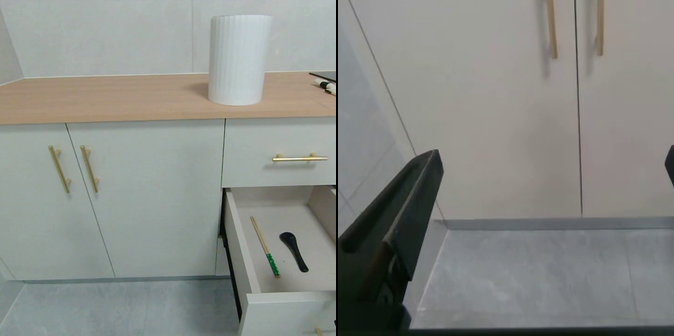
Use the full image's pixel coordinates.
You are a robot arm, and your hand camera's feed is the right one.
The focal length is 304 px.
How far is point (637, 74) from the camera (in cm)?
59.5
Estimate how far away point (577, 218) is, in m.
0.94
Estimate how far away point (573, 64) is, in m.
0.59
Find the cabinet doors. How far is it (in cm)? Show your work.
Pixel: (515, 112)
Opposite edges: (398, 110), (578, 104)
Apparent size = sqrt((578 - 398)**2 + (110 - 104)**2) = 180 px
True size ~ 39.8 cm
Distance from the camera = focal length * true size / apparent size = 304 * 39.8 / 180 = 67.2 cm
